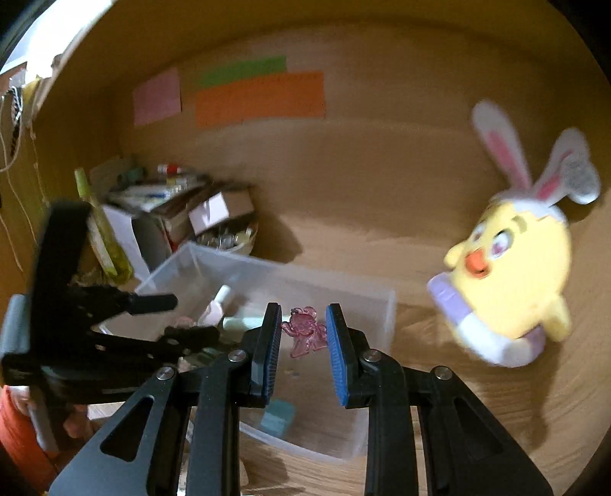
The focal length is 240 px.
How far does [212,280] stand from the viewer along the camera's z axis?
1.012ft

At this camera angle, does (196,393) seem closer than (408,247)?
Yes

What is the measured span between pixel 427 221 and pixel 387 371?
274mm

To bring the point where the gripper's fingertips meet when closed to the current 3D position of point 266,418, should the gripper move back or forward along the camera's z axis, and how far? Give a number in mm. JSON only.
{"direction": "forward", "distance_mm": 20}

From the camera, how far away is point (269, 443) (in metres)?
0.108

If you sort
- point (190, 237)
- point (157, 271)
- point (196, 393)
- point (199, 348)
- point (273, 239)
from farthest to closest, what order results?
1. point (273, 239)
2. point (190, 237)
3. point (157, 271)
4. point (199, 348)
5. point (196, 393)

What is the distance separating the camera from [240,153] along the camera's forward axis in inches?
12.63

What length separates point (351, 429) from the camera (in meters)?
0.166

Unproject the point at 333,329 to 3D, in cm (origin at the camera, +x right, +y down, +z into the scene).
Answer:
(1.4, 3.3, 9.8)

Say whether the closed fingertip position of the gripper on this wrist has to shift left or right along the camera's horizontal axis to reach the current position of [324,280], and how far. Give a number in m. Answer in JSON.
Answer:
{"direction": "right", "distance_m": 0.021}

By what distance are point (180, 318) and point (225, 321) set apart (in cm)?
6.4

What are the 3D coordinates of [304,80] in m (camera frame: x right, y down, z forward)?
(0.004, -0.213, 0.233)

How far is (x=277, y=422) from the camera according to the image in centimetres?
14.6

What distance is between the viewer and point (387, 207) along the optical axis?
29.7 centimetres

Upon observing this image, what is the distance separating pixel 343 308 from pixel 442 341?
0.132 metres

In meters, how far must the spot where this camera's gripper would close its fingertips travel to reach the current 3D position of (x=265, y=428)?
0.103

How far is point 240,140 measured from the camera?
1.013 ft

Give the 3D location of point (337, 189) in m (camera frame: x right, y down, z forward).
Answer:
(0.049, -0.087, 0.307)

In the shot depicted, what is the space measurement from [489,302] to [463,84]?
9.37 inches

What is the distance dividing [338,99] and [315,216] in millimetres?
170

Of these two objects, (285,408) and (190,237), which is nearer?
(285,408)

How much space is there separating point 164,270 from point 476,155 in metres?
0.403

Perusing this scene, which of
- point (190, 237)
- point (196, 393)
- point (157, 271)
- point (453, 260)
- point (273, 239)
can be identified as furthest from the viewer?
point (273, 239)

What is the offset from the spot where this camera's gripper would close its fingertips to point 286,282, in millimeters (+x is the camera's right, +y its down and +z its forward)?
(-16, -6, 122)

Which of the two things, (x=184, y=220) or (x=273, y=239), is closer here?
(x=184, y=220)

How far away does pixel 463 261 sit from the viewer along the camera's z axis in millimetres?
213

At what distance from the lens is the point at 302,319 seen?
0.422 feet
